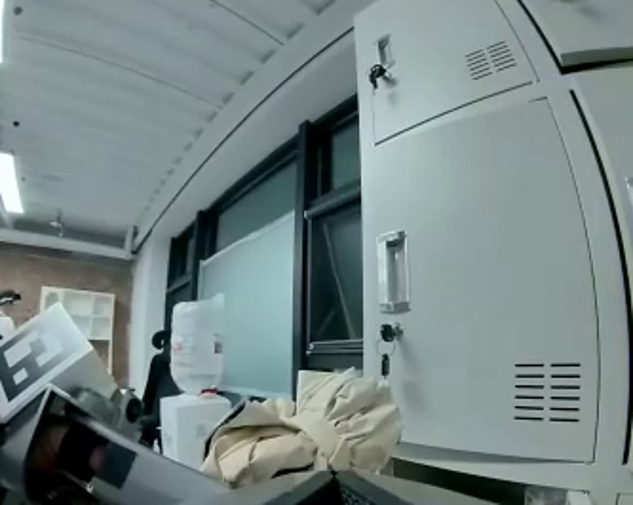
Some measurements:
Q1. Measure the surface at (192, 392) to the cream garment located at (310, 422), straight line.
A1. 1335 mm.

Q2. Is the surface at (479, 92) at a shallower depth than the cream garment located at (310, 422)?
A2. No.

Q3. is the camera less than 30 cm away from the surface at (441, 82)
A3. No.

